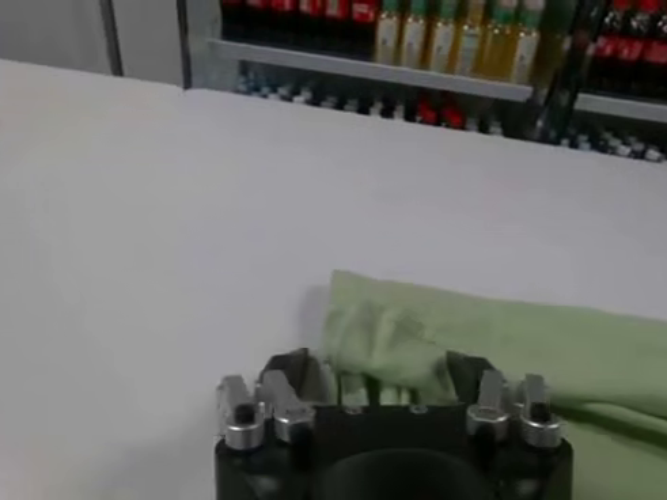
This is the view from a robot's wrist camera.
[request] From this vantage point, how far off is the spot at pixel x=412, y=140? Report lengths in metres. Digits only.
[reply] 0.536
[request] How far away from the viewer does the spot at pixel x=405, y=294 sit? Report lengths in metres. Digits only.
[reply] 0.302
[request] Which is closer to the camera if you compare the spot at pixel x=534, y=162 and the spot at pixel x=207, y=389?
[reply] spot at pixel x=207, y=389
